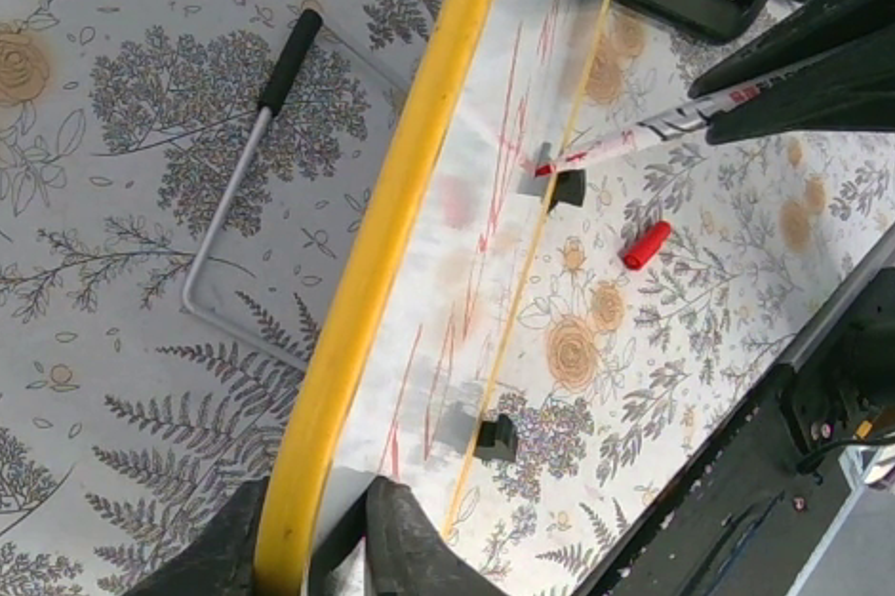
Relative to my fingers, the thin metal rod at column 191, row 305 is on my left.
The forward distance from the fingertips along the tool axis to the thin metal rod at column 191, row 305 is 6 in.
